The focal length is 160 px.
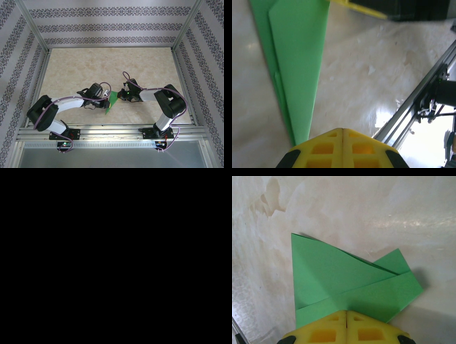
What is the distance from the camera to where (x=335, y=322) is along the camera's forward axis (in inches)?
2.95

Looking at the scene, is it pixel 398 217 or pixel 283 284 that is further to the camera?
pixel 283 284

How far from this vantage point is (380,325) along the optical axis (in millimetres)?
73

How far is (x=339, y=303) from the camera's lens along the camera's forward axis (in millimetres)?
96

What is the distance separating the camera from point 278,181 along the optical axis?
11.8cm

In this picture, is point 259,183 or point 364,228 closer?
point 364,228

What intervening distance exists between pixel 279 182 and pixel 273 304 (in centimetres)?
13.4

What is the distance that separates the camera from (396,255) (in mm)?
65

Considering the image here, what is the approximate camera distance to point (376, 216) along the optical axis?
0.221ft

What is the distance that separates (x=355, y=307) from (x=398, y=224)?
5.0cm

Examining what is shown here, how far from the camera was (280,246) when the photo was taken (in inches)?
5.45

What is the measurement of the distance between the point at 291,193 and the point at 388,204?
0.074m

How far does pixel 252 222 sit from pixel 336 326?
0.524ft

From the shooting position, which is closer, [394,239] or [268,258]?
[394,239]

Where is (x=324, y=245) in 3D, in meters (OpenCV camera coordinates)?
(-0.011, -0.009, 0.094)

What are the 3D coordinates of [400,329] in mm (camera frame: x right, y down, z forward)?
(25, 31, 71)

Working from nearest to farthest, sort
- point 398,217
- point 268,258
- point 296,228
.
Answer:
1. point 398,217
2. point 296,228
3. point 268,258

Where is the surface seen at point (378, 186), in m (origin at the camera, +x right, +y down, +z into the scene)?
(0.014, -0.030, 0.064)

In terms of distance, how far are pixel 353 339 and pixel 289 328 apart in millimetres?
129

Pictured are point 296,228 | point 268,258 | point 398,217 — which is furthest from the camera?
point 268,258

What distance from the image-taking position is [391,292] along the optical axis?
0.069m

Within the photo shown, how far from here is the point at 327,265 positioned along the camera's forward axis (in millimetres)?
96
